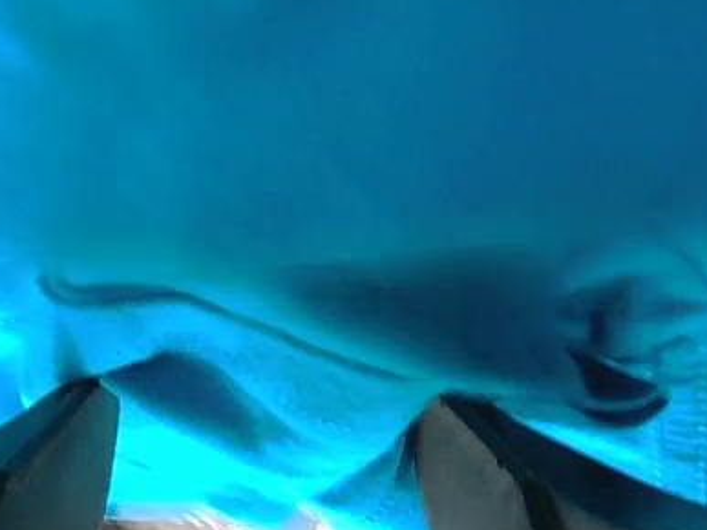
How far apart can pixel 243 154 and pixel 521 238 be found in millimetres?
44

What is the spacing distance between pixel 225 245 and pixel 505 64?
5.2 cm

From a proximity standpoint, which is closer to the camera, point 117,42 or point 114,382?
point 117,42

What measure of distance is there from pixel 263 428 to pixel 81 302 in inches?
1.83

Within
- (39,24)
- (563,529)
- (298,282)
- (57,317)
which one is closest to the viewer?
(563,529)

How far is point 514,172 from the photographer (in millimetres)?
105

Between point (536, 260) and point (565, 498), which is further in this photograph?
point (536, 260)

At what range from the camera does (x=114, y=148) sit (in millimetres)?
111

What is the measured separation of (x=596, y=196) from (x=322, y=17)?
4.6cm

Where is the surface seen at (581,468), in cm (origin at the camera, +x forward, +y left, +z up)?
(9.2, -2.8, -2.6)

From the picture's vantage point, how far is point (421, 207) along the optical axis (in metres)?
0.11

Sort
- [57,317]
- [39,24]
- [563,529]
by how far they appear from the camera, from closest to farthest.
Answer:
1. [563,529]
2. [39,24]
3. [57,317]

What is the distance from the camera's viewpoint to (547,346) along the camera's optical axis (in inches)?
4.86

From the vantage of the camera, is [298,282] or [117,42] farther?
[298,282]

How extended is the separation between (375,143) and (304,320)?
1.37 inches

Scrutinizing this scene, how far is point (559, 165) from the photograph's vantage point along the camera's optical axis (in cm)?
10.4

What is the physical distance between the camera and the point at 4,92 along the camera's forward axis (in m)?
0.11

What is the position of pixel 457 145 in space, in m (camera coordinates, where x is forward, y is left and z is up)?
(0.104, -0.014, 0.017)

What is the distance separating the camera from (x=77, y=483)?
0.11 metres

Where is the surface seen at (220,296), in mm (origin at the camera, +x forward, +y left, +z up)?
(126, 24, -6)

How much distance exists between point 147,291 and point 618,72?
85 mm

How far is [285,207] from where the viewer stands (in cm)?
11.4

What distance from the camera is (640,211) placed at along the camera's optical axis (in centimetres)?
10.8
